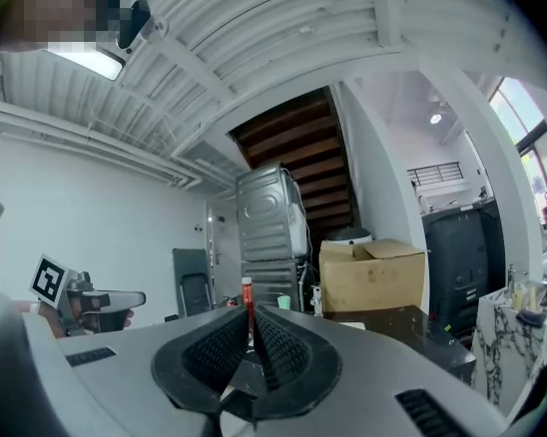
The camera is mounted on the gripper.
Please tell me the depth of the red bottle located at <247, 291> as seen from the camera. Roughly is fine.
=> 0.8 meters
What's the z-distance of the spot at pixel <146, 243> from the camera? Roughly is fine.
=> 1.6 meters
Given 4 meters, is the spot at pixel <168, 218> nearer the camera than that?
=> Yes
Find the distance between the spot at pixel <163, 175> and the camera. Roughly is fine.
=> 2.0 meters
